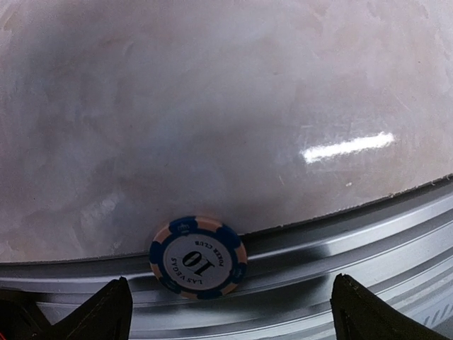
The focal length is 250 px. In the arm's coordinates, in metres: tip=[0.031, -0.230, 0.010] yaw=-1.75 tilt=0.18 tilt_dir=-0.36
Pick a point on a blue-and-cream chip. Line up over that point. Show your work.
Blue-and-cream chip: pixel (199, 257)
Spot straight below the gripper: (230, 286)
Error right in the picture ≈ -0.012 m
Error up in the picture ≈ 0.015 m
Picture right, in the arm's axes = (cos(yaw), sin(yaw)) = (cos(-1.75), sin(-1.75)) = (-0.178, -0.984)
Picture up, in the arm's axes = (-sin(yaw), cos(yaw)) = (0.984, -0.178)
Move = error right × picture right + error up × picture up = -0.012 × (-0.178, -0.984) + 0.015 × (0.984, -0.178) = (0.017, 0.009) m
New position = tip + move = (0.031, -0.230) + (0.017, 0.009) = (0.048, -0.221) m
Distance to move = √(0.017² + 0.009²) = 0.019 m
Lined up already (within 0.02 m)? 0.019 < 0.02, so yes
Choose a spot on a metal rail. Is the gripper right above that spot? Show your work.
Metal rail: pixel (340, 248)
Spot straight below the gripper: (230, 286)
Error right in the picture ≈ 0.048 m
Error up in the picture ≈ 0.014 m
Picture right, in the arm's axes = (cos(yaw), sin(yaw)) = (cos(-1.75), sin(-1.75)) = (-0.178, -0.984)
Picture up, in the arm's axes = (-sin(yaw), cos(yaw)) = (0.984, -0.178)
Move = error right × picture right + error up × picture up = 0.048 × (-0.178, -0.984) + 0.014 × (0.984, -0.178) = (0.005, -0.050) m
New position = tip + move = (0.031, -0.230) + (0.005, -0.050) = (0.036, -0.280) m
Distance to move = √(0.005² + (-0.050)²) = 0.050 m
Lined up (within 0.02 m)? 0.050 ≥ 0.02, so no
